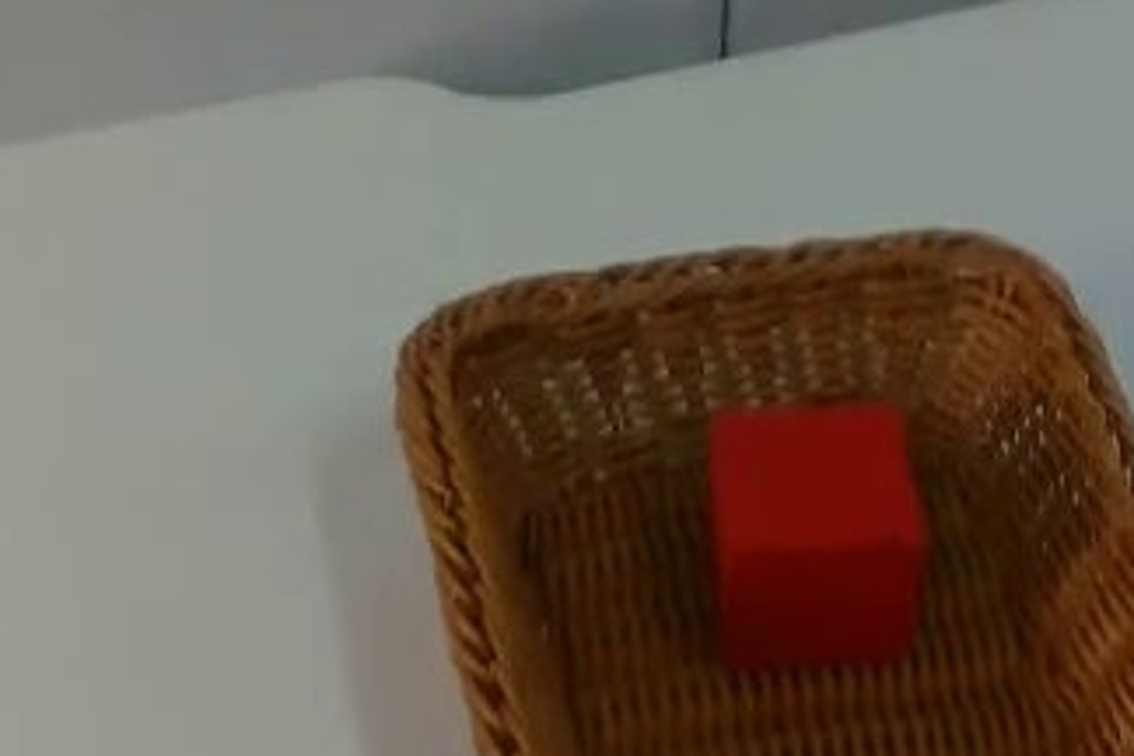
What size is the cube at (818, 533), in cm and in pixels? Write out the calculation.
Actual size ≈ 6.8 cm
Endpoints: (812, 406), (825, 662)
Size in the image = √((825 - 812)² + (662 - 406)²) = 256 px
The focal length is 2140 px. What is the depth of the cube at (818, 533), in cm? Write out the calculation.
Distance = focal length · actual size / size in the image = 2140 · 6.8 / 256 = 56.8 cm
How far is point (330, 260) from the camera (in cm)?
70.7
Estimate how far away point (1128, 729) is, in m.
0.552
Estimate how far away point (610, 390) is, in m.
0.617
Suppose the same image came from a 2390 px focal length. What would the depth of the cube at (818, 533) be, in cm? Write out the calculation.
Distance = focal length · actual size / size in the image = 2390 · 6.8 / 256 = 63.5 cm
